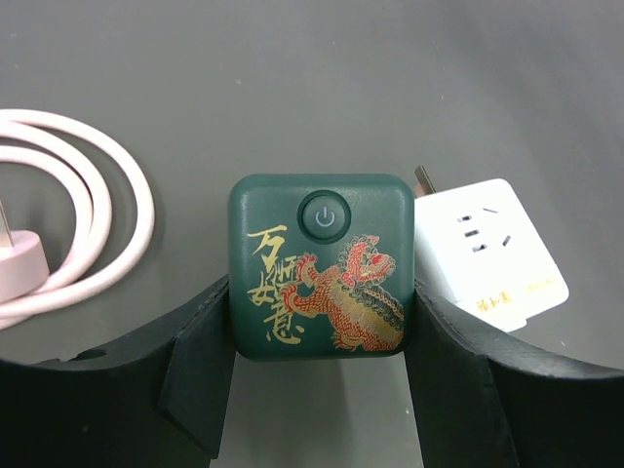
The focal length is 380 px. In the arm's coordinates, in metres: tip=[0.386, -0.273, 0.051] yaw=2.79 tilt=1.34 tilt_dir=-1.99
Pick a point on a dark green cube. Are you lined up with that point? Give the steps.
Dark green cube: at (322, 244)
Going straight down, the gripper lands at: (319, 283)
Error right in the picture ≈ -0.010 m
Error up in the picture ≈ -0.002 m
Picture right, in the arm's axes = (cos(yaw), sin(yaw)) = (cos(2.79), sin(2.79)) = (-0.939, 0.344)
Picture up, in the arm's axes = (-sin(yaw), cos(yaw)) = (-0.344, -0.939)
Move = error right × picture right + error up × picture up = -0.010 × (-0.939, 0.344) + (-0.002) × (-0.344, -0.939) = (0.010, -0.002) m
Goal = tip + move = (0.386, -0.273) + (0.010, -0.002) = (0.396, -0.275) m
Distance to move = √(0.010² + (-0.002)²) = 0.010 m
Lined up (within 0.02 m)? 0.010 < 0.02, so yes
